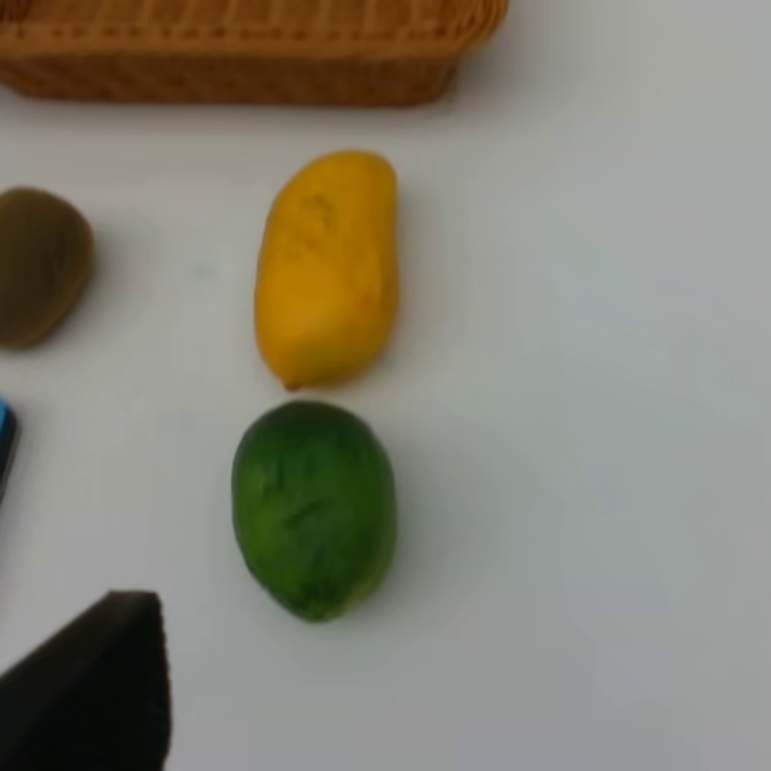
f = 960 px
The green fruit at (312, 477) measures 5.5 cm across.
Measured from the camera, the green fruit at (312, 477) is 32.4 cm away.
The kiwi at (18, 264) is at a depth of 41.0 cm.
